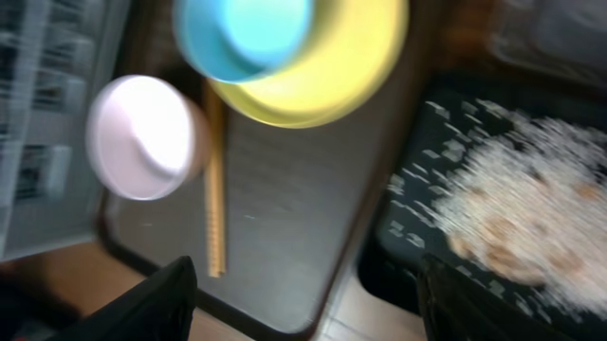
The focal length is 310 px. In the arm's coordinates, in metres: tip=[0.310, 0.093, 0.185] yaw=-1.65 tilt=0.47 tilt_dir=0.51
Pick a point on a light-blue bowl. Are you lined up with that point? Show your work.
Light-blue bowl: pixel (241, 36)
Where the gripper would land: (359, 198)
Error right in the image ≈ -0.116 m
Error up in the image ≈ 0.157 m
Image right, in the arm's axes = (cos(yaw), sin(yaw)) = (cos(-1.65), sin(-1.65)) = (-0.079, -0.997)
Image up, in the arm's axes = (-sin(yaw), cos(yaw)) = (0.997, -0.079)
Move = error right * image right + error up * image up = -0.116 * (-0.079, -0.997) + 0.157 * (0.997, -0.079) = (0.166, 0.103) m
New position = tip + move = (0.310, 0.093) + (0.166, 0.103) = (0.476, 0.196) m
Length of the move = sqrt(0.166^2 + 0.103^2) = 0.195 m
Lined up (within 0.02 m)? 0.195 >= 0.02, so no
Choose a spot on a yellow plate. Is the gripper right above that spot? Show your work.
Yellow plate: pixel (302, 98)
Where the gripper would land: (359, 198)
Error right in the image ≈ -0.055 m
Error up in the image ≈ 0.094 m
Image right, in the arm's axes = (cos(yaw), sin(yaw)) = (cos(-1.65), sin(-1.65)) = (-0.079, -0.997)
Image up, in the arm's axes = (-sin(yaw), cos(yaw)) = (0.997, -0.079)
Move = error right * image right + error up * image up = -0.055 * (-0.079, -0.997) + 0.094 * (0.997, -0.079) = (0.098, 0.047) m
New position = tip + move = (0.310, 0.093) + (0.098, 0.047) = (0.408, 0.140) m
Length of the move = sqrt(0.098^2 + 0.047^2) = 0.109 m
Lined up (within 0.02 m)? 0.109 >= 0.02, so no
